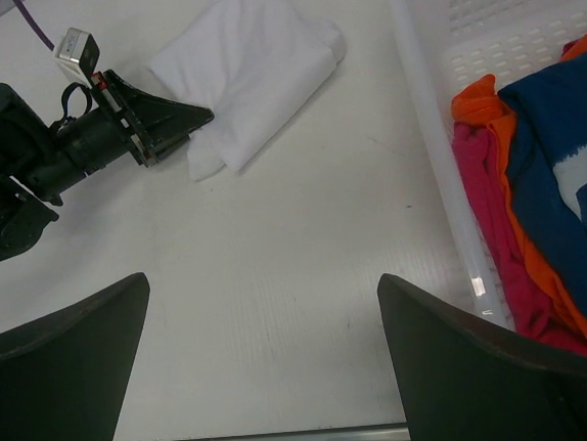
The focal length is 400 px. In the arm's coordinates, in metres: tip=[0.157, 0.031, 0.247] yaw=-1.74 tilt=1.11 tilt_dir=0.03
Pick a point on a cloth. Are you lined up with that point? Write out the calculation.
Cloth: at (252, 61)
Spot straight below the gripper: (364, 301)
Offset right in the picture ≈ -0.111 m
Offset up in the picture ≈ 0.273 m
Picture right, in the arm's axes = (cos(yaw), sin(yaw)) = (cos(-1.74), sin(-1.74)) = (-0.168, -0.986)
Picture up, in the arm's axes = (-sin(yaw), cos(yaw)) = (0.986, -0.168)
Move = offset right × picture right + offset up × picture up = -0.111 × (-0.168, -0.986) + 0.273 × (0.986, -0.168) = (0.288, 0.064) m
Goal = tip + move = (0.157, 0.031) + (0.288, 0.064) = (0.445, 0.095) m
Distance to move = √(0.288² + 0.064²) = 0.295 m
Lined up (within 0.02 m)? 0.295 ≥ 0.02, so no
